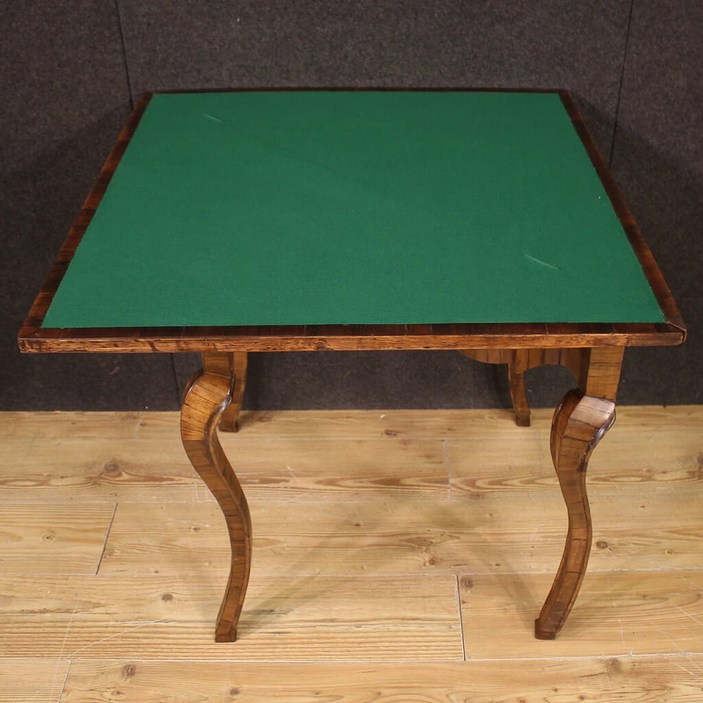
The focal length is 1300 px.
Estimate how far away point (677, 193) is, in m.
2.422
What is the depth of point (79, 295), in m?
1.766
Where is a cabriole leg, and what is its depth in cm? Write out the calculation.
Position in the image: (571, 476)
Endpoints: (552, 638), (598, 349)
Span in pixels = √((598 − 552)² + (638 − 349)²) = 293 px
Real span ≈ 42.5 cm
Depth = focal length × real span / span in pixels = 1300 × 42.5 / 293 = 188.6 cm
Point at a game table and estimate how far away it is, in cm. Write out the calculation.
Position in the image: (363, 262)
Endpoints: (67, 238), (668, 291)
Span in pixels = √((668 − 67)² + (291 − 238)²) = 603 px
Real span ≈ 86.8 cm
Depth = focal length × real span / span in pixels = 1300 × 86.8 / 603 = 187.1 cm
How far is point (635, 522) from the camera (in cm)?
243.4
